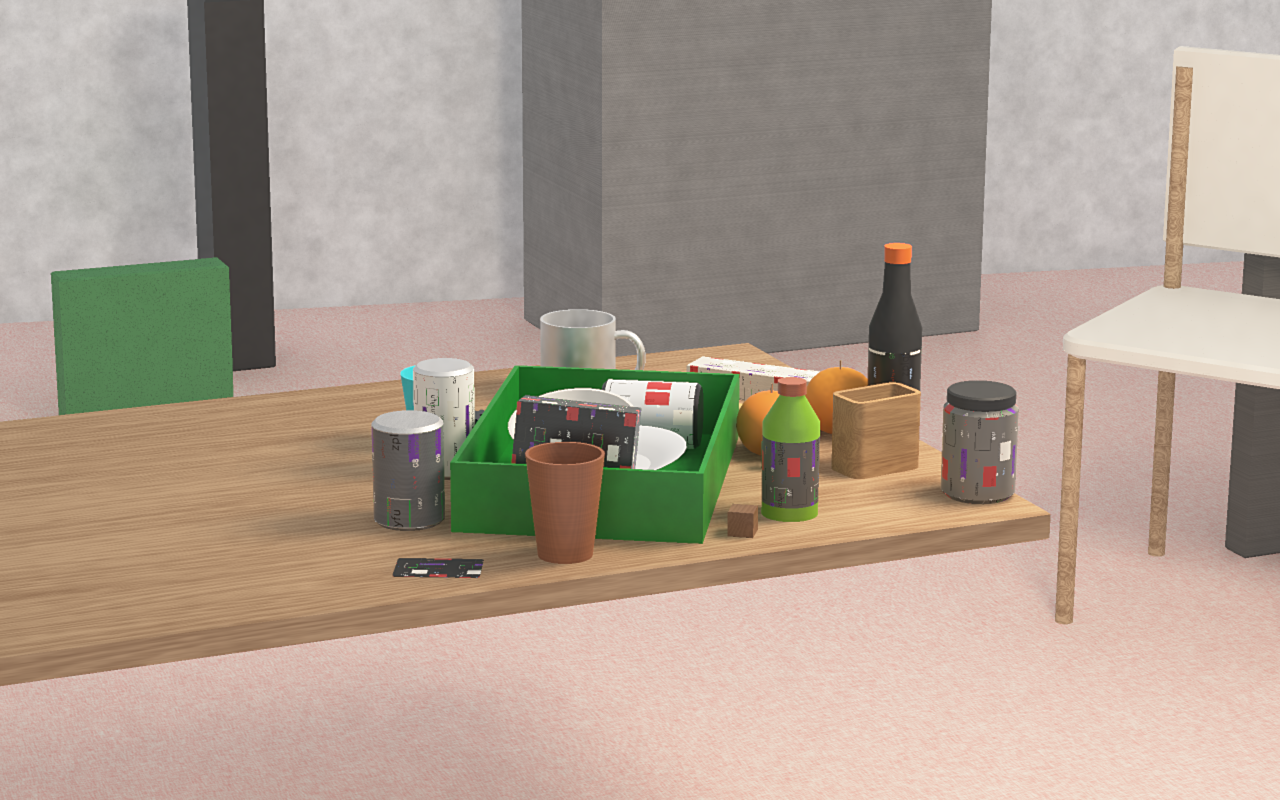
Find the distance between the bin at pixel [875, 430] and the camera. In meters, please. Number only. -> 3.00
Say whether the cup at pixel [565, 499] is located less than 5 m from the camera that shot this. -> Yes.
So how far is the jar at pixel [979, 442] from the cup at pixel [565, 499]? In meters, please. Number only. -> 0.47
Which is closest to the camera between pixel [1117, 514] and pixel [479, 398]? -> pixel [479, 398]
